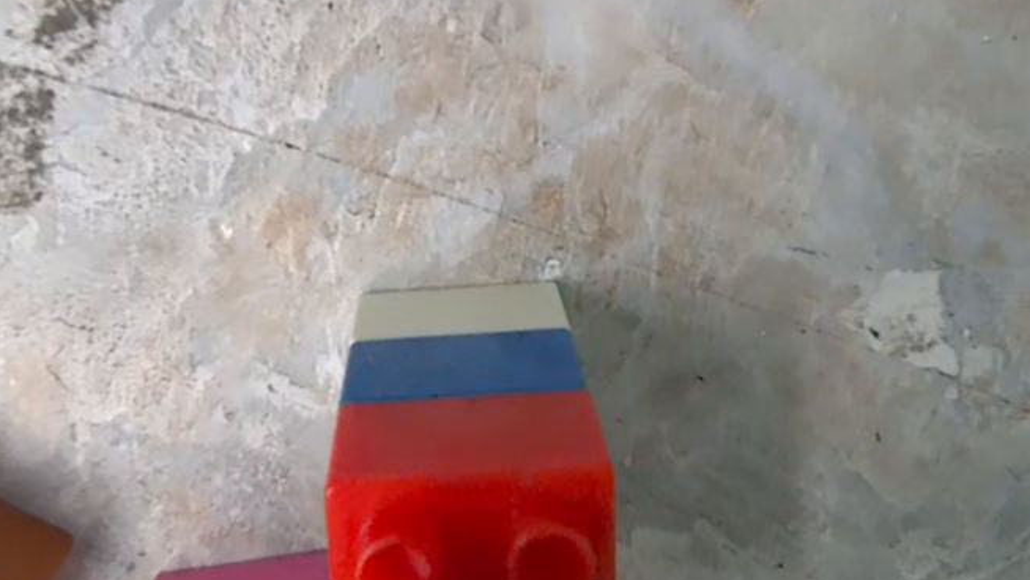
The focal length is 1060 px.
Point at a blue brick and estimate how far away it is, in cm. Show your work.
Pixel: (441, 363)
Edge pixels: (345, 374), (578, 359)
Apparent size = √((578 - 345)² + (374 - 359)²) = 233 px
Real size ≈ 3.1 cm
Distance = focal length · real size / apparent size = 1060 · 3.1 / 233 = 14.1 cm
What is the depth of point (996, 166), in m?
0.165
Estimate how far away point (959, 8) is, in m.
0.158
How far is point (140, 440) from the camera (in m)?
0.173
